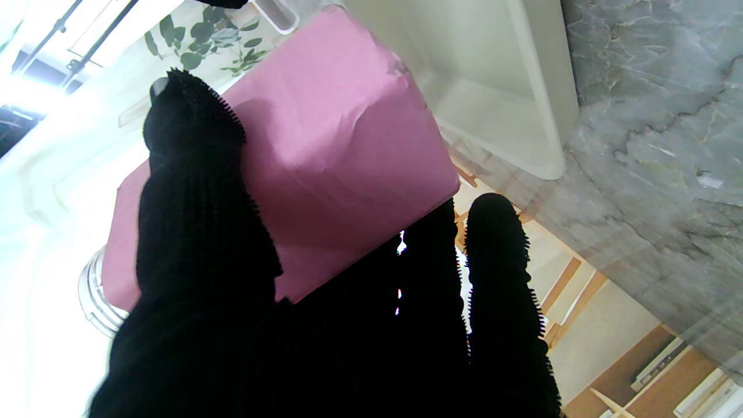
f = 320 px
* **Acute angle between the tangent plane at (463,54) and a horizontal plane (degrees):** 2°
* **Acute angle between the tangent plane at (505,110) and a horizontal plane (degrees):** 67°
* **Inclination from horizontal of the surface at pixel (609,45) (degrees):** 0°
